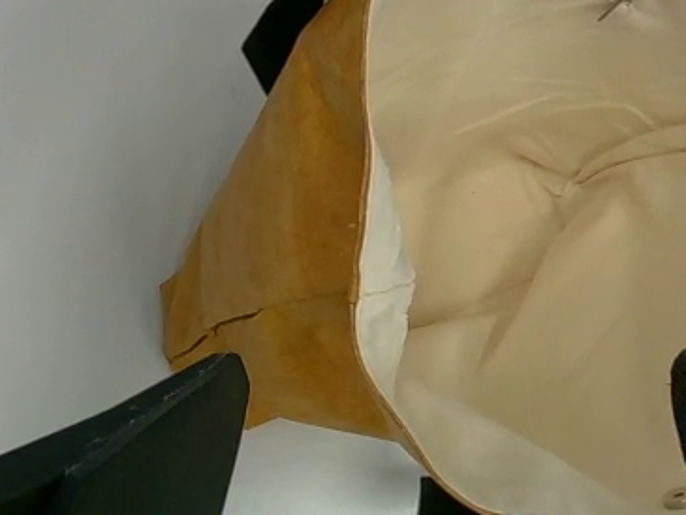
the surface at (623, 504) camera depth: 11in
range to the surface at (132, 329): 19in
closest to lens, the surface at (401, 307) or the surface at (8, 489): the surface at (8, 489)
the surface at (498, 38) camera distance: 15in
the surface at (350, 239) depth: 10in
